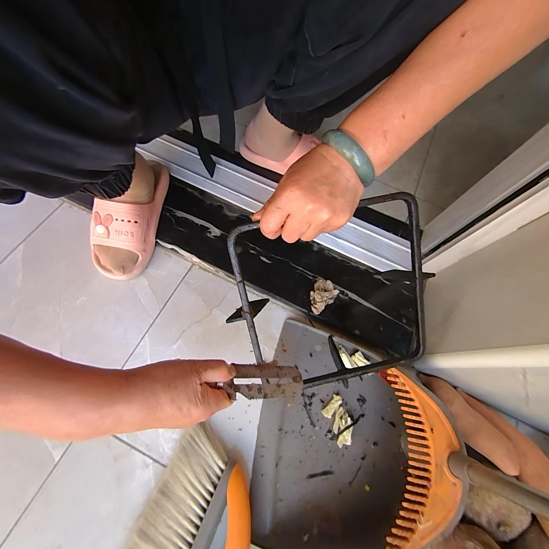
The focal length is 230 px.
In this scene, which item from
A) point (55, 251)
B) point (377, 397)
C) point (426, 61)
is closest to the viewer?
point (426, 61)

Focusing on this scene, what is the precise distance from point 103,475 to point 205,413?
23.0cm

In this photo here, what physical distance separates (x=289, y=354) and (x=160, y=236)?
31.4 cm

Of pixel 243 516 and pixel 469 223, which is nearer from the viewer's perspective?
pixel 243 516

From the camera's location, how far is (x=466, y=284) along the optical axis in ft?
1.077

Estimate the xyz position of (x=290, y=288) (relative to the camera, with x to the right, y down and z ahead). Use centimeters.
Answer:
(2.8, 2.4, 41.7)

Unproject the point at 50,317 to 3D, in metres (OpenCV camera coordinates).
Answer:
(-0.368, 0.070, 0.385)

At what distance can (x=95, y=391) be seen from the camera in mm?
177

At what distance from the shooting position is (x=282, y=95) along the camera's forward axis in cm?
28.7

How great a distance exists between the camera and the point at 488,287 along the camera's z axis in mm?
292

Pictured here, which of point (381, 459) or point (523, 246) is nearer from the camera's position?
point (523, 246)

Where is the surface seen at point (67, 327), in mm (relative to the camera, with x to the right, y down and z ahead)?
(-338, 86, 383)

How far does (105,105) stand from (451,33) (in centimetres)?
24.9

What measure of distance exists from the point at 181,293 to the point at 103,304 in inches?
5.09

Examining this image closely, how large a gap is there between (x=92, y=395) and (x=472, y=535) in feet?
1.409

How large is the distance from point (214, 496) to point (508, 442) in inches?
15.06

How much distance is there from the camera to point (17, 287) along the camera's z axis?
396 mm

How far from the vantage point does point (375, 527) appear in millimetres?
304

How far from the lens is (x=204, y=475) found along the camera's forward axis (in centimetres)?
30.3

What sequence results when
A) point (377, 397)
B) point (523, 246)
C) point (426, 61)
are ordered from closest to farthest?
point (426, 61) → point (523, 246) → point (377, 397)

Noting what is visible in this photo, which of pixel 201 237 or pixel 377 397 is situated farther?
pixel 201 237

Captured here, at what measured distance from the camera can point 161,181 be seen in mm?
462

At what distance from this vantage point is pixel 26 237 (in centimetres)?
43.5
